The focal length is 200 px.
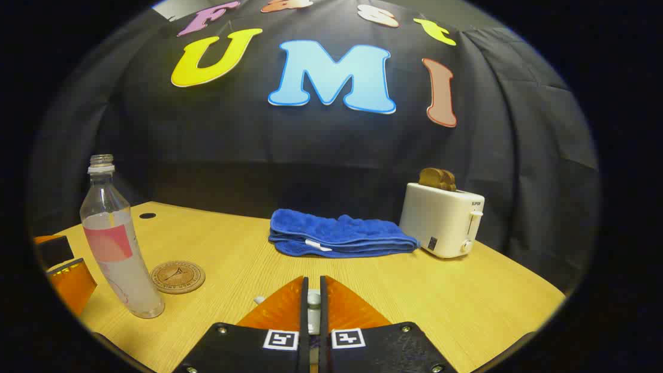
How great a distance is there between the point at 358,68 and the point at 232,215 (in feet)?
2.257

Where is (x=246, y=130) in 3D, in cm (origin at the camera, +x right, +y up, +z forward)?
(-25.1, 19.6, 51.4)

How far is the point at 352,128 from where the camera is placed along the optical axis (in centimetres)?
54.3

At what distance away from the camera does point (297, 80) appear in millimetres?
512

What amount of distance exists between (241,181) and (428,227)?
53.3cm

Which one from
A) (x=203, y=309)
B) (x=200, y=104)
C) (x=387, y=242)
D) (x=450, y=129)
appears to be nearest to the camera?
(x=203, y=309)

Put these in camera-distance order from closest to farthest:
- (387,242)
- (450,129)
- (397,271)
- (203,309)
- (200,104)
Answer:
(203,309)
(397,271)
(387,242)
(200,104)
(450,129)

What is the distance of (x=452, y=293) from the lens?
0.716 feet

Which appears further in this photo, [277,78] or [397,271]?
[277,78]

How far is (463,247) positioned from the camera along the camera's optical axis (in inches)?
13.11

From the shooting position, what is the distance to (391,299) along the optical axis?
0.220 m

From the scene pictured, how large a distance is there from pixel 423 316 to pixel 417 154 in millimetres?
529

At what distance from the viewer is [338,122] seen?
538mm

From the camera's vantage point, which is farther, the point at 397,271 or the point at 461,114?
the point at 461,114

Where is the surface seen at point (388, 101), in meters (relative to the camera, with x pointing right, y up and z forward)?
(0.186, 0.309, 0.540)

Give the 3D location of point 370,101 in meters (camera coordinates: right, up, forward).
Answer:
(0.127, 0.299, 0.536)

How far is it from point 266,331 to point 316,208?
0.509 m

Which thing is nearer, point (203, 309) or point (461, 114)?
point (203, 309)

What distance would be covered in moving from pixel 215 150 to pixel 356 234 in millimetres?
496

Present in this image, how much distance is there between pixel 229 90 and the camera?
0.489 m

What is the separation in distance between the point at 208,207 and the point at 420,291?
0.636 m

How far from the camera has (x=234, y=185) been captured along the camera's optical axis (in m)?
0.533

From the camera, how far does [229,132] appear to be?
0.508 m
